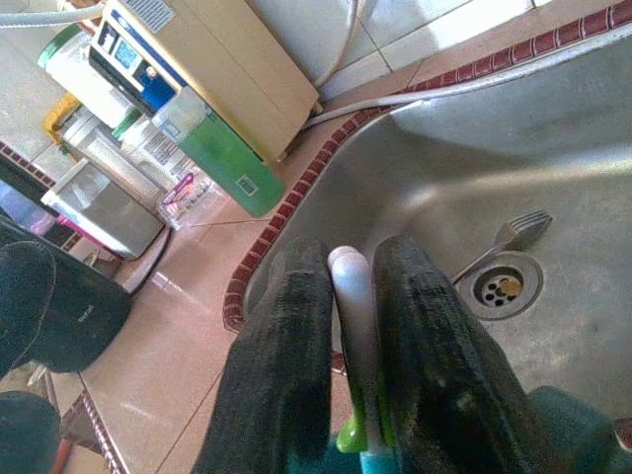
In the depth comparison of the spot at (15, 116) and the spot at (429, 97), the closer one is the spot at (429, 97).
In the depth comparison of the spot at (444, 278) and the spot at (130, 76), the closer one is the spot at (444, 278).
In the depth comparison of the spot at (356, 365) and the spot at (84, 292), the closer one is the spot at (356, 365).
